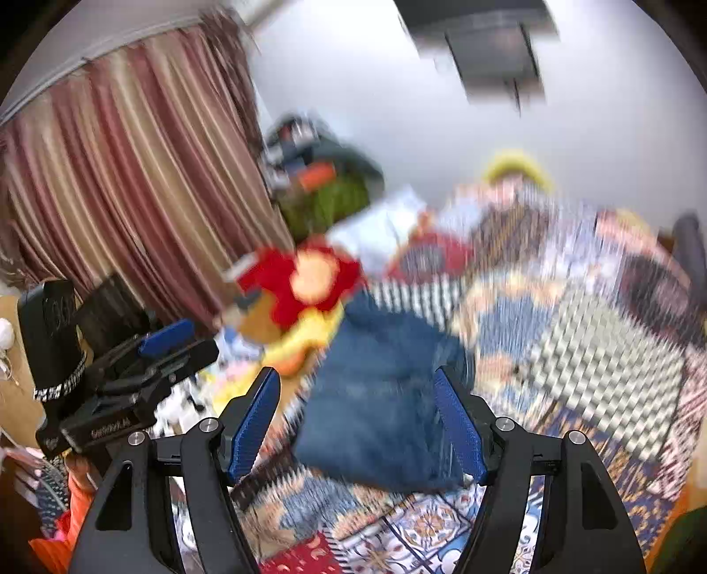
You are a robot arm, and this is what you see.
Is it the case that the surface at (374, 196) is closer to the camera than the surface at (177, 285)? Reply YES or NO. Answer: NO.
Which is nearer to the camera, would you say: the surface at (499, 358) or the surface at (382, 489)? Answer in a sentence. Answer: Weighing the surface at (499, 358) against the surface at (382, 489) for camera distance, the nearer is the surface at (382, 489).
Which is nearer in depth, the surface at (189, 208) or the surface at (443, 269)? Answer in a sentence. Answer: The surface at (189, 208) and the surface at (443, 269) differ in depth, and the closer of them is the surface at (443, 269).
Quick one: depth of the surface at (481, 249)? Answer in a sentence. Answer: The distance from the camera to the surface at (481, 249) is 578 millimetres.
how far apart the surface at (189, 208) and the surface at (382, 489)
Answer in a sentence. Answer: Going straight from the surface at (189, 208) to the surface at (382, 489) covers 1772 millimetres.
